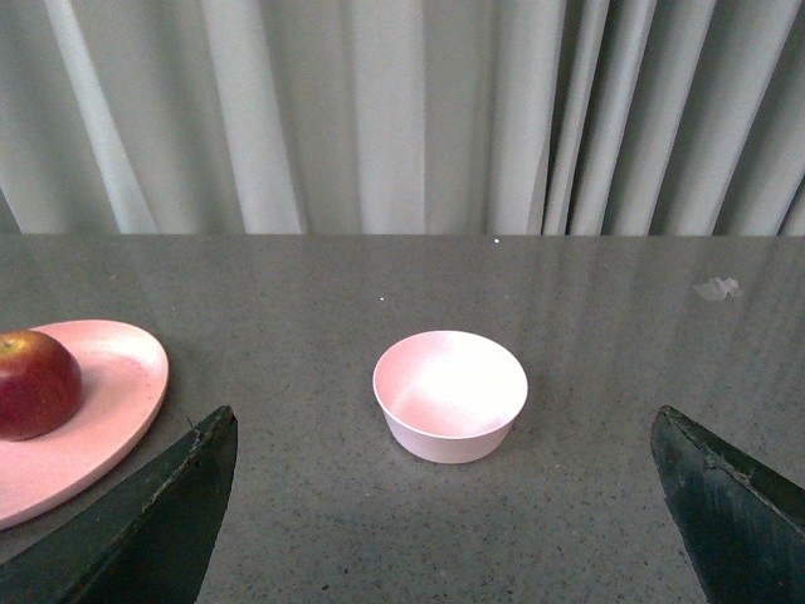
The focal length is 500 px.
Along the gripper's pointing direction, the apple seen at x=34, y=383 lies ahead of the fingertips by 0.223 m.
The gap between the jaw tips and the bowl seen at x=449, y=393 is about 0.353 m.
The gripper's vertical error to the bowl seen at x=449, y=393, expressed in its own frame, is 0.220 m down.
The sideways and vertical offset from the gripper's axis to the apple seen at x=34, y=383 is 0.291 m left and 0.170 m down.
